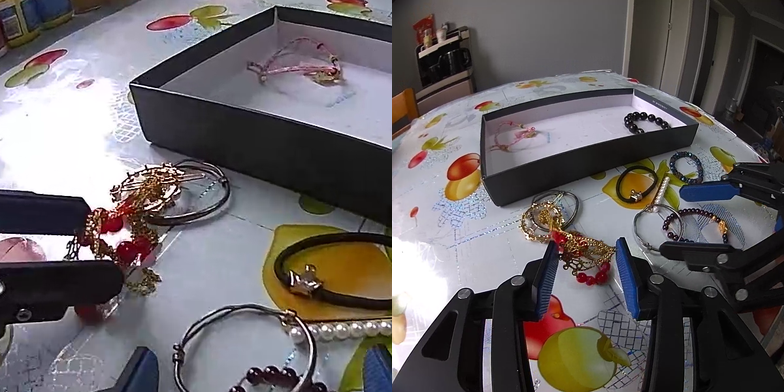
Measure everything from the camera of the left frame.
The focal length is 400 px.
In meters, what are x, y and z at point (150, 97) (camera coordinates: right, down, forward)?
(-0.026, -0.054, 0.215)

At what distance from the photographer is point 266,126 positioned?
17.8cm

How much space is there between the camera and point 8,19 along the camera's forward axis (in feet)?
1.59

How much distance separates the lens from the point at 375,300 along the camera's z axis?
13.7 centimetres

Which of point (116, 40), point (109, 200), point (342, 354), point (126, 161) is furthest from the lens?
point (116, 40)

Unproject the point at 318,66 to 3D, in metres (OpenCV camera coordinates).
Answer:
(0.089, -0.102, 0.287)

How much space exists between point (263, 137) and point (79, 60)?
0.939 ft

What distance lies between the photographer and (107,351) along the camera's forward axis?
144 mm

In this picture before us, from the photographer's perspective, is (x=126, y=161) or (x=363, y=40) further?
(x=363, y=40)

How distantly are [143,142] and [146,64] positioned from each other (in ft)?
0.43

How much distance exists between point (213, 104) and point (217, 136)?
19mm

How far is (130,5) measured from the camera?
55.0 centimetres

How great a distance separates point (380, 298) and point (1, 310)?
0.13 meters

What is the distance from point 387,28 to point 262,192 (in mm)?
178

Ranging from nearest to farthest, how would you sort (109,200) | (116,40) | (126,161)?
(109,200) → (126,161) → (116,40)

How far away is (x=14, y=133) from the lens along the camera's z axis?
29.8 cm

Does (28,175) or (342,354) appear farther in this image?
(28,175)

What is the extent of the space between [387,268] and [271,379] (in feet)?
0.23

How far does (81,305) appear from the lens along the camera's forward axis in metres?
0.13

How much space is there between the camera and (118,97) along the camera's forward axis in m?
0.31

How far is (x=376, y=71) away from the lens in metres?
0.28

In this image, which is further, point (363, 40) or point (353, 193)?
point (363, 40)

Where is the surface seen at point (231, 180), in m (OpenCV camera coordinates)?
(0.018, -0.008, 0.207)
